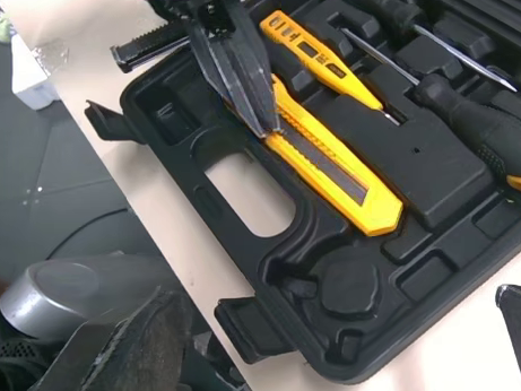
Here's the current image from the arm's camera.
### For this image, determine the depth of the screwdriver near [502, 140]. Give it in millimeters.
203 mm

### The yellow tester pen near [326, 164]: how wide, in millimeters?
28 mm

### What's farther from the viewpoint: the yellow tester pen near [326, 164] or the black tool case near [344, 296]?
the yellow tester pen

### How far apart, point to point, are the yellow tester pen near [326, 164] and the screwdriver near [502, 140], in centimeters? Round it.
9 cm

